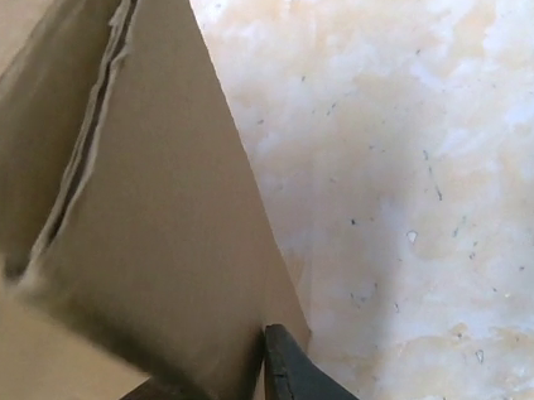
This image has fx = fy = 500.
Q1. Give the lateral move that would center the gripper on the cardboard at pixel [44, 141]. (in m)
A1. left by 0.024

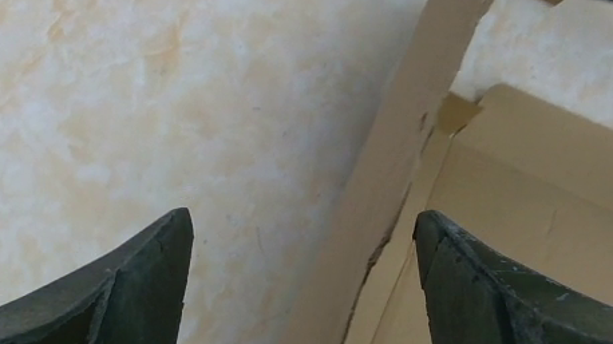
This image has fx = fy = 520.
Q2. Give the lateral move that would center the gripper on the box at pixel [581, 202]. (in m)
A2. right by 0.214

